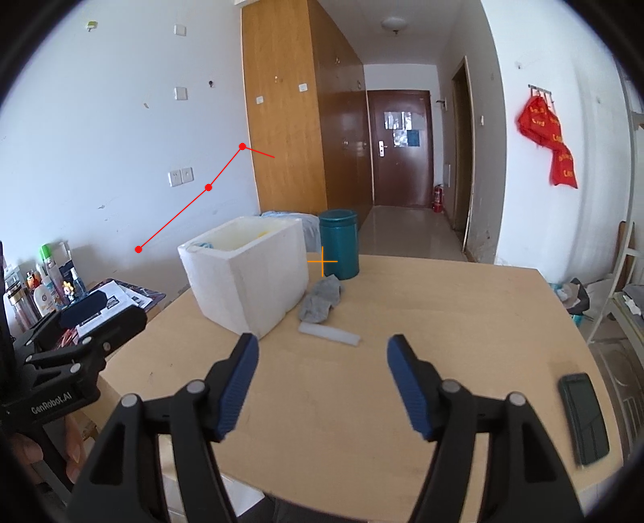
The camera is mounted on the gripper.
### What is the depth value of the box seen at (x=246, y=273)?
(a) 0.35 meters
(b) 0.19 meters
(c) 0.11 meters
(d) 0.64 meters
(a)

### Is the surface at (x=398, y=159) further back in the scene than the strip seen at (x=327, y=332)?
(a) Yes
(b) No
(a)

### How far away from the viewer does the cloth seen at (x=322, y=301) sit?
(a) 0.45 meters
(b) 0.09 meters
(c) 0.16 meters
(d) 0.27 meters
(a)

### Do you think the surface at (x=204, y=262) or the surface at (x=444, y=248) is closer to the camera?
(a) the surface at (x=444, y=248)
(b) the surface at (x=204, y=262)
(b)

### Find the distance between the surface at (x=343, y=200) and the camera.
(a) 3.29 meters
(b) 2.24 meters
(b)

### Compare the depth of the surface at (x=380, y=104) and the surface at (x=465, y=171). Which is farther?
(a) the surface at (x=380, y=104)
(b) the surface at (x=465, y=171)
(a)

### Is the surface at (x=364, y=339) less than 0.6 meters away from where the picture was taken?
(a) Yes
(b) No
(a)

